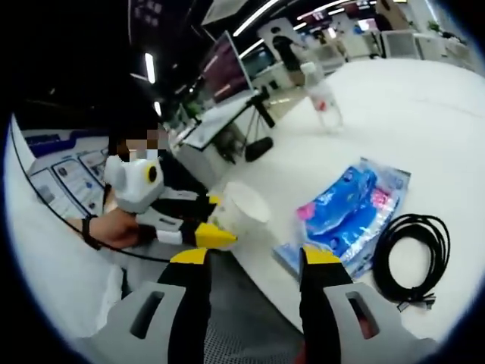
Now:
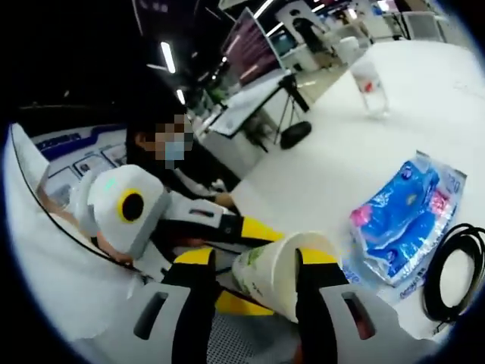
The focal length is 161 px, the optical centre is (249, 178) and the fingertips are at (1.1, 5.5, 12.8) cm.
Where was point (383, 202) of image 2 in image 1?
[326, 200]
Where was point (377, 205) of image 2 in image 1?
[320, 203]
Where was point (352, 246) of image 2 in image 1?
[297, 235]
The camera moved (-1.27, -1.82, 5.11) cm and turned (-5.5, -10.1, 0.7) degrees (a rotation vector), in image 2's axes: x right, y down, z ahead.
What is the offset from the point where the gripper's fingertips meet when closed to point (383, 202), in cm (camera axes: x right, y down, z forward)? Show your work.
In image 1: (326, 200)
Lens distortion: too large to triangulate
Estimated depth: about 14.2 cm
Right of the camera: about 16.2 cm
Down from the camera: about 2.9 cm
Offset = (right, down, depth) - fingertips = (16.2, 2.9, 14.2) - (1.1, 5.5, 12.8) = (15.1, -2.6, 1.4) cm
Would the fingertips close on that exact spot? no
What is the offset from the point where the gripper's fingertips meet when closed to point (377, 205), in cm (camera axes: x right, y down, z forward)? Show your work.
In image 1: (320, 203)
Lens distortion: too large to triangulate
Estimated depth: about 14.8 cm
Right of the camera: about 15.5 cm
Down from the camera: about 3.3 cm
Offset = (right, down, depth) - fingertips = (15.5, 3.3, 14.8) - (1.1, 5.5, 12.8) = (14.4, -2.2, 2.0) cm
Would the fingertips close on that exact spot? no
